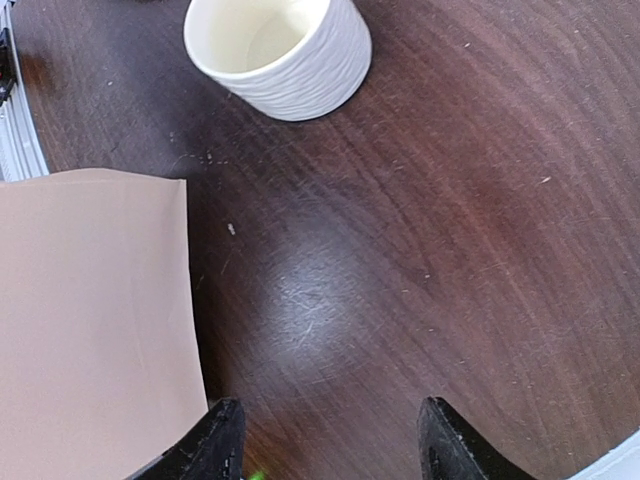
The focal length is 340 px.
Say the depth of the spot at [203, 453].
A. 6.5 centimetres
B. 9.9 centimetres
A. 6.5 centimetres
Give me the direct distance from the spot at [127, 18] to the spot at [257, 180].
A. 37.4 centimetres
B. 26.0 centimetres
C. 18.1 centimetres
B. 26.0 centimetres
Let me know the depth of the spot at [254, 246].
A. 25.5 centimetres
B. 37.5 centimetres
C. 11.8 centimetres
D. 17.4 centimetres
A. 25.5 centimetres
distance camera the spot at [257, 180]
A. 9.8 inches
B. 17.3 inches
A. 9.8 inches
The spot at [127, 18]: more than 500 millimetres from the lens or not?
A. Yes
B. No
B. No
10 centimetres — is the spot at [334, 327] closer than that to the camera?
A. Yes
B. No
B. No
